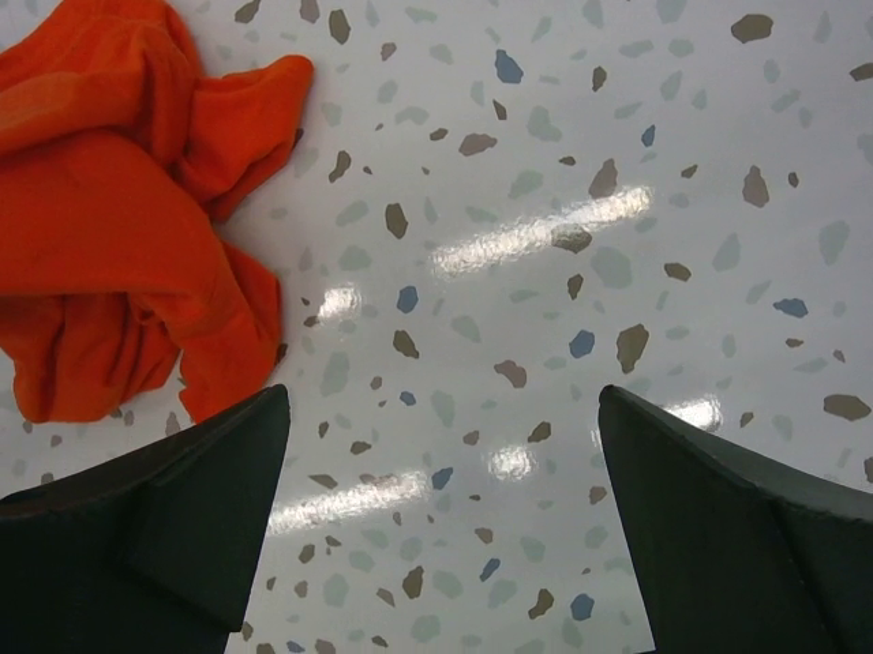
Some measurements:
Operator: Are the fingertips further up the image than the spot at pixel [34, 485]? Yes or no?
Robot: yes
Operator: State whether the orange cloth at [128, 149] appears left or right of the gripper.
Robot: left
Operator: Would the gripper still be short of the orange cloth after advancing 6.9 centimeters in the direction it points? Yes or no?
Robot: yes
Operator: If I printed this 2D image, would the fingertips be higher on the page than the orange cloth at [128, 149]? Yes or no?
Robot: no
